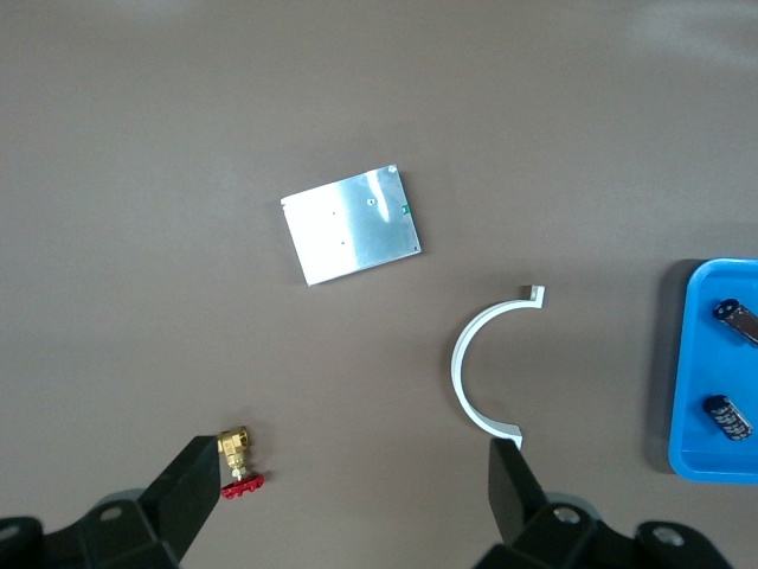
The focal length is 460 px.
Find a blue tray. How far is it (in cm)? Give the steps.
Pixel: (717, 360)
Edge pixels: (713, 260), (713, 481)
Apparent size = 481 − 260 = 221 px
Real size ≈ 26.1 cm
Distance = focal length × real size ÷ apparent size = 460 × 26.1 ÷ 221 = 54.3 cm
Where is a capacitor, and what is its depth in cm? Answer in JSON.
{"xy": [732, 423], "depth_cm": 52.7}
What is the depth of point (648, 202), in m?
0.531
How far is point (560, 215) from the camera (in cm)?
53.2
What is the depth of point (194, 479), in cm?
13.2
